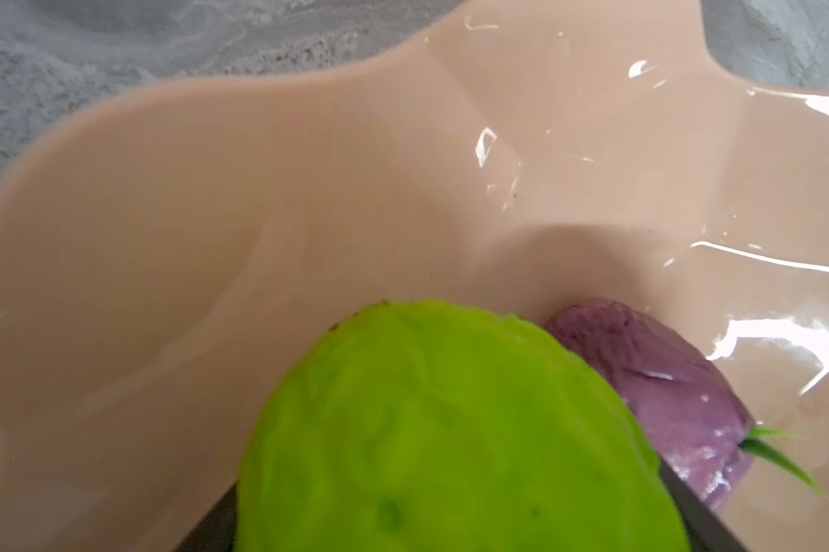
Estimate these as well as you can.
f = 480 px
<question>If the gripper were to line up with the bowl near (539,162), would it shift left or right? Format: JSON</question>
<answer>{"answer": "right"}</answer>
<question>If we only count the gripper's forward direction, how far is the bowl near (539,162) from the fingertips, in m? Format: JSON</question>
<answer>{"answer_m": 0.05}</answer>
